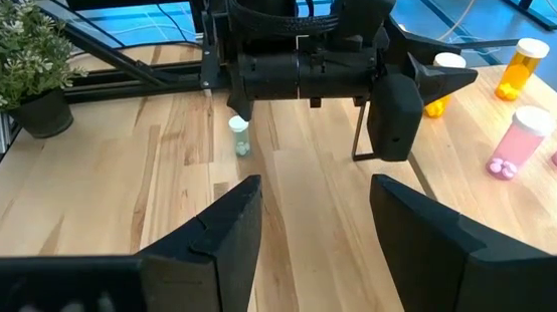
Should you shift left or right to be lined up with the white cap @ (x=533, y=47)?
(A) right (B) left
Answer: A
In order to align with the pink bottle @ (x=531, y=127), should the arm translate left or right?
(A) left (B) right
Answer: B
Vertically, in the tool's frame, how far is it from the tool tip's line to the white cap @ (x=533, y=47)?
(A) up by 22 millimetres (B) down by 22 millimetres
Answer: A
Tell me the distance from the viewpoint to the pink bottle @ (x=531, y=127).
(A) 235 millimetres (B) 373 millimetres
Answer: A
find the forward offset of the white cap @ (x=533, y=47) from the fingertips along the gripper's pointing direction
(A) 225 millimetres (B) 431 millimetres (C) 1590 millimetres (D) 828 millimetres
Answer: A
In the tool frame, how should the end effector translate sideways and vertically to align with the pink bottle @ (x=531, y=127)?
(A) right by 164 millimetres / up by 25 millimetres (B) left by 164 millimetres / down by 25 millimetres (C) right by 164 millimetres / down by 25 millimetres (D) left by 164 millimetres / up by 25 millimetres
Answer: C
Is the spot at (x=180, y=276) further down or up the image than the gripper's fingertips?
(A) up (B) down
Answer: B
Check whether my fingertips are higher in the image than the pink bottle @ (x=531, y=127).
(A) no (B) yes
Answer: A
